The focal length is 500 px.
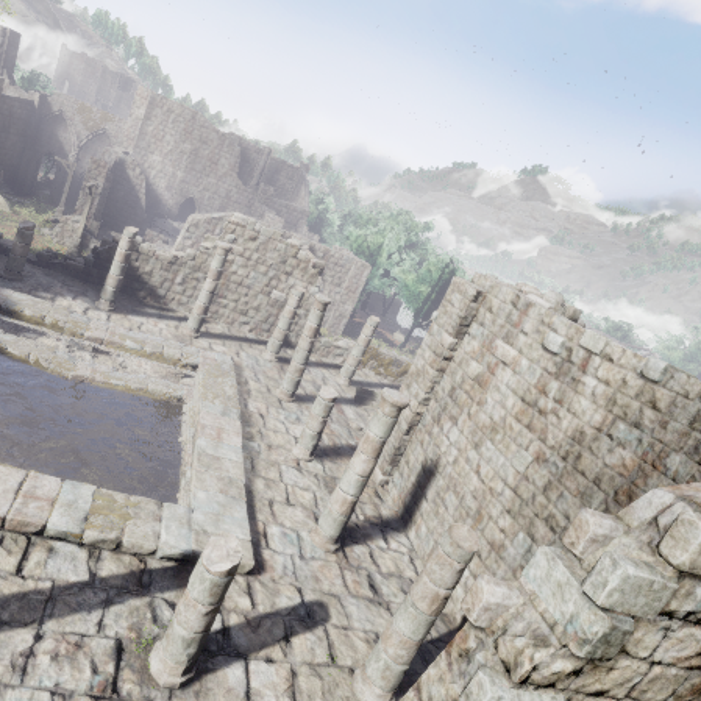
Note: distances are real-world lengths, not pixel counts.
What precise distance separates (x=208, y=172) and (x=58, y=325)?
3819 cm

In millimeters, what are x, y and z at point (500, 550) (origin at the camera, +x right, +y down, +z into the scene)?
(3046, 4110, 11170)

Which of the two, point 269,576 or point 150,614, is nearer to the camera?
point 150,614

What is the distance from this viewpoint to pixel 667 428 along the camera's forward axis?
29.2 feet

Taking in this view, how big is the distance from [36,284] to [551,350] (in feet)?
57.2

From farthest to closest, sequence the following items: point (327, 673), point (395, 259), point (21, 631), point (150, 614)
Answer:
point (395, 259) → point (327, 673) → point (150, 614) → point (21, 631)

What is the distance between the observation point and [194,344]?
1903 cm

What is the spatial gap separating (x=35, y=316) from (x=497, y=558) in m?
14.5

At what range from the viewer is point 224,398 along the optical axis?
15.1m

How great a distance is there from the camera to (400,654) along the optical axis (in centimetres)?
838

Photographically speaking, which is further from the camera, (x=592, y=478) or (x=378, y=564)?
(x=378, y=564)

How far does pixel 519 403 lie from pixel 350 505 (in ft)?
14.5

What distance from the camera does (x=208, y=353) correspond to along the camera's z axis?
17993 millimetres

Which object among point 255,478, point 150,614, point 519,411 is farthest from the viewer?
point 255,478

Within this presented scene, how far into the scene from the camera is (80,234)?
28081mm

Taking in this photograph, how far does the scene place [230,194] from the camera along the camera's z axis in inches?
1973

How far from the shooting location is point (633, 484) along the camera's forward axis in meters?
9.13

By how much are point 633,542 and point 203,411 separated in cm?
1152

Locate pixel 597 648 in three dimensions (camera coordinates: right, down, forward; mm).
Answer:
(1761, 2147, 4032)

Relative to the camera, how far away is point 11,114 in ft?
128

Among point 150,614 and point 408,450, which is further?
point 408,450

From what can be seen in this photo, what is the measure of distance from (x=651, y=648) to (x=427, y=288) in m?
37.6

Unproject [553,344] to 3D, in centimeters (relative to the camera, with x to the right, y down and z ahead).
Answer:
(430, -19, 1136)
